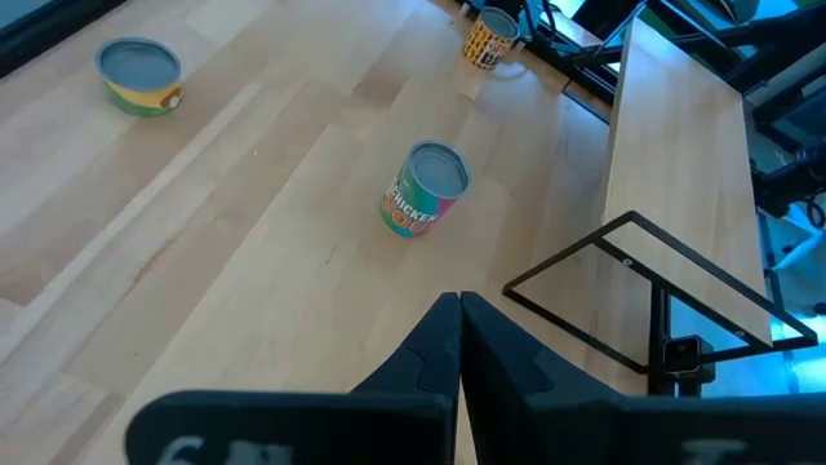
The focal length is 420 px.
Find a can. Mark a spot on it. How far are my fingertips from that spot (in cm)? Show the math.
Where the fingertips would meet: at (455, 310), depth ≈ 11.0 cm
Can: at (431, 182), depth ≈ 38.9 cm
Ahead = object depth − fingertip depth = 38.9 − 11.0 = 27.9 cm
Right of the fingertips ≈ 0.4 cm
Down from the fingertips ≈ -7.0 cm
Total distance = √(ahead² + right² + down²) = √(27.9² + 0.4² + (-7.0)²) = 28.8 cm
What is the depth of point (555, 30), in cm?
72.5
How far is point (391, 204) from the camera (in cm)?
42.2
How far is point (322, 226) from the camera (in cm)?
41.3
